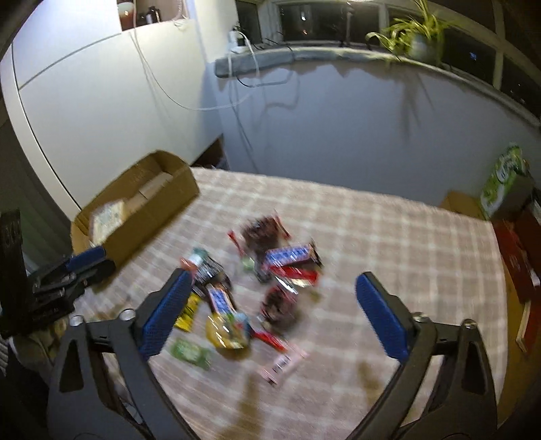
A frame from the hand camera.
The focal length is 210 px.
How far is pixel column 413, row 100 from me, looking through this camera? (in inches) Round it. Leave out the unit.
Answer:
18
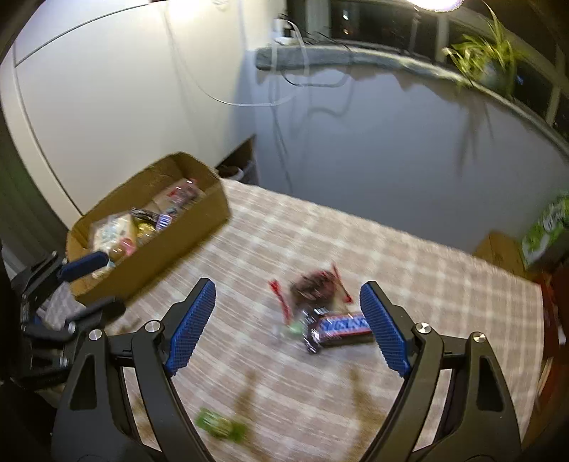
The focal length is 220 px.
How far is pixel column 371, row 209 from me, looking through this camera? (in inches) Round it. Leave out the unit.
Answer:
30
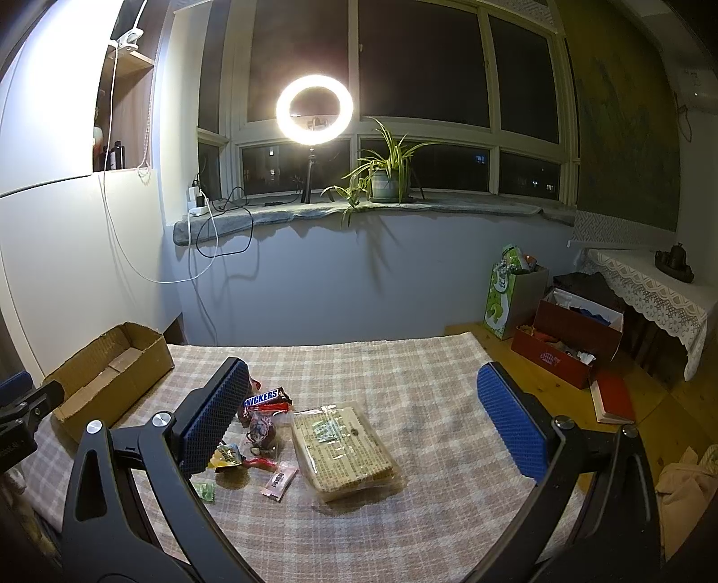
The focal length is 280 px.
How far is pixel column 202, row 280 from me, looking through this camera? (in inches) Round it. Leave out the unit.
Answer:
33
